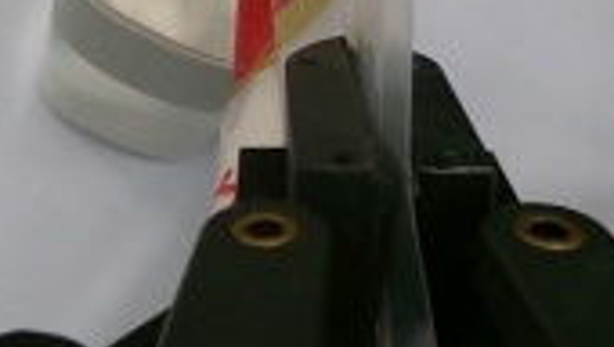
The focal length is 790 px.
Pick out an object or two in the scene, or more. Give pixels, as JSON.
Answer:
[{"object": "container", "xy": [146, 5]}]

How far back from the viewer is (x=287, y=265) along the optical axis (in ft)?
0.23

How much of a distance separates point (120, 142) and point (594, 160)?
230mm

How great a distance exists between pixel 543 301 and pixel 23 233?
24.9 centimetres

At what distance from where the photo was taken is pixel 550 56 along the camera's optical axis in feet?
1.29

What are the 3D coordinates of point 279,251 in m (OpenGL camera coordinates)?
(-0.003, -0.007, -0.073)

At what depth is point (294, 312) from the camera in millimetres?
66

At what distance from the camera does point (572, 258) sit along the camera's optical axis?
7.2cm

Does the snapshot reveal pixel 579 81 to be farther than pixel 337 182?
Yes

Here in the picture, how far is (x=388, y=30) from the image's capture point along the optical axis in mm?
92

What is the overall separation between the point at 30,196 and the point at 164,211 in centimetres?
5.0

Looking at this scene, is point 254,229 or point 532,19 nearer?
point 254,229

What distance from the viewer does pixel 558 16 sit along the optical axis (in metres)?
0.40

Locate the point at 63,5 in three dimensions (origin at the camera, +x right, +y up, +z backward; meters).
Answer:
(-0.071, 0.049, -0.222)

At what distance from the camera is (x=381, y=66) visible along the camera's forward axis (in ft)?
0.30

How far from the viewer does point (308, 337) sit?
0.06 m

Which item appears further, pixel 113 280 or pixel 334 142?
pixel 113 280
